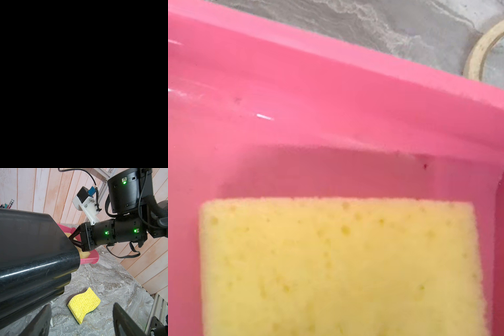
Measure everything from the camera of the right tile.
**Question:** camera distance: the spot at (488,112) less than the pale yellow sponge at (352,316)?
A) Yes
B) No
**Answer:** B

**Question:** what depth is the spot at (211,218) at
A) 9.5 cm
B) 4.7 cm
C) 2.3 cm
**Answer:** A

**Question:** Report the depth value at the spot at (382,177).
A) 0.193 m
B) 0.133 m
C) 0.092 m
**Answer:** B

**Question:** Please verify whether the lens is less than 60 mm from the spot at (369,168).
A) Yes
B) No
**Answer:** B

